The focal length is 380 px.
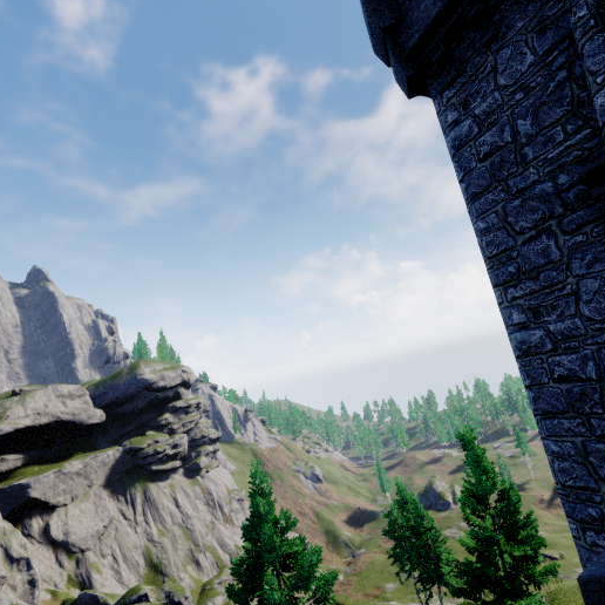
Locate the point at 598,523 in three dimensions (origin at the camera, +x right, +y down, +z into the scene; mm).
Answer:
(5619, 4207, 6784)

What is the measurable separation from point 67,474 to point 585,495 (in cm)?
7015

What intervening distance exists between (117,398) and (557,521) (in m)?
90.8

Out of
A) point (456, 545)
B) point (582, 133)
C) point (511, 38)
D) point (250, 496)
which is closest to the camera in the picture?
point (582, 133)

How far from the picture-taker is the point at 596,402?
21.9 ft

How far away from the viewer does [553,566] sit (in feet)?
46.7

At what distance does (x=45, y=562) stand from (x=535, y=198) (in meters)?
69.6

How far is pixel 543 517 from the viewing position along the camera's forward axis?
74.1 meters

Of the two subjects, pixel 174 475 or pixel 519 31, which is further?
pixel 174 475

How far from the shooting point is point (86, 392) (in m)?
72.2

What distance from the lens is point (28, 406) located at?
60.1 m

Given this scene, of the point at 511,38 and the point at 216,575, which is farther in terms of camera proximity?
the point at 216,575

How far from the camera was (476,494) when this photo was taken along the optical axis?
1482 cm

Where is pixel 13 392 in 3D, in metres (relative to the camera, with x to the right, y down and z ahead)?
(-48.73, 15.39, 64.30)

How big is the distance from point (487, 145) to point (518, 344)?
4368mm

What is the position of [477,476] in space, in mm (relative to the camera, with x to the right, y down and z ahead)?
(6910, 6888, 14290)

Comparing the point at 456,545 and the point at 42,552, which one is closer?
the point at 42,552

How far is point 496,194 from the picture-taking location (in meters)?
8.11

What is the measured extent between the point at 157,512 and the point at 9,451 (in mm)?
25144

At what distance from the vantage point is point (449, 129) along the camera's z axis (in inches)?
357

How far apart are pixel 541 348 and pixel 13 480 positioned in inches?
2835

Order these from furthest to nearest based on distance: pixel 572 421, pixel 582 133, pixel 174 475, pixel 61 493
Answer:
pixel 174 475
pixel 61 493
pixel 572 421
pixel 582 133

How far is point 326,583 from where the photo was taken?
496 inches
